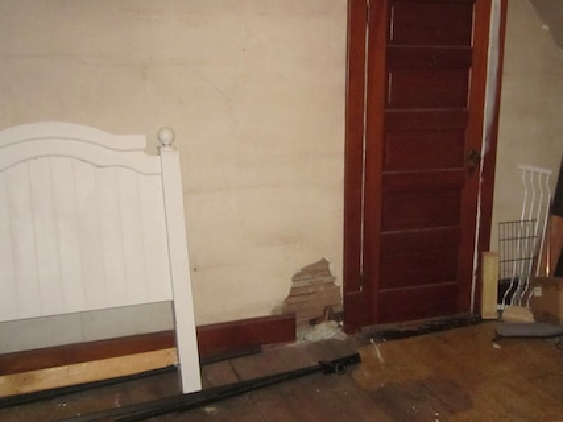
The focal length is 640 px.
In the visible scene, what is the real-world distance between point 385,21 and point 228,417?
6.52 feet

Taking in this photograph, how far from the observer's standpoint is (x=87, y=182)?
2479 millimetres

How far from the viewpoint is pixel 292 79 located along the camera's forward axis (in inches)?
122

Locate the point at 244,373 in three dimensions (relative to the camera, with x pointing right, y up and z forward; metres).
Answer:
(-0.17, -0.77, 3.05)

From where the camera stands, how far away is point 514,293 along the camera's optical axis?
378 cm

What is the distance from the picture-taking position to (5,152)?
93.8 inches

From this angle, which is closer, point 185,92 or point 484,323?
point 185,92

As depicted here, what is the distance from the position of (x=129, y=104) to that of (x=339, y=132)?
1.02 m

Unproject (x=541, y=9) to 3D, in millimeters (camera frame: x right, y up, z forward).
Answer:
(1426, 1106, 3437)

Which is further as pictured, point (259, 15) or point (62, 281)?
point (259, 15)

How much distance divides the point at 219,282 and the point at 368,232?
82 cm

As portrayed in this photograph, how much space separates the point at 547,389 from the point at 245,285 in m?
1.51

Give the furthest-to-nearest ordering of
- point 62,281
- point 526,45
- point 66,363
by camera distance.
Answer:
1. point 526,45
2. point 66,363
3. point 62,281

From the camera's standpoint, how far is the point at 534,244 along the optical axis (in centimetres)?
379

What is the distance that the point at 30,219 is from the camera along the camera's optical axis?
8.02ft

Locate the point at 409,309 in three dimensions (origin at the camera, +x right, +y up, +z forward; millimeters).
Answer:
(720, -553, 3557)

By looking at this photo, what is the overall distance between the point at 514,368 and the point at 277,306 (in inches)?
48.0

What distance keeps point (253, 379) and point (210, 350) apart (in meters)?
0.37

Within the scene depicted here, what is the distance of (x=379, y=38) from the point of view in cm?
315

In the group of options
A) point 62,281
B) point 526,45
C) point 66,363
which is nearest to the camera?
point 62,281

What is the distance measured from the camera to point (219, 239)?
3139 mm

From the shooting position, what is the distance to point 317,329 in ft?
11.2

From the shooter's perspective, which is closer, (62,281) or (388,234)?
(62,281)
